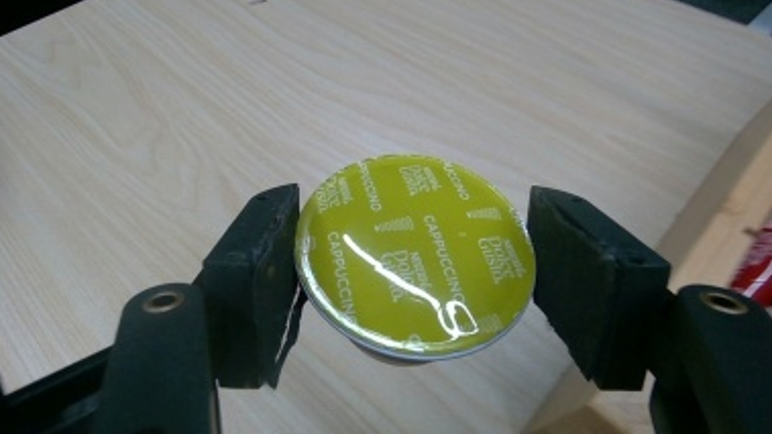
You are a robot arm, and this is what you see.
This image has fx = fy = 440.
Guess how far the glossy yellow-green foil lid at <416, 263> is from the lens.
0.080 m

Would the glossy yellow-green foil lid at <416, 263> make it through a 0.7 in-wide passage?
no

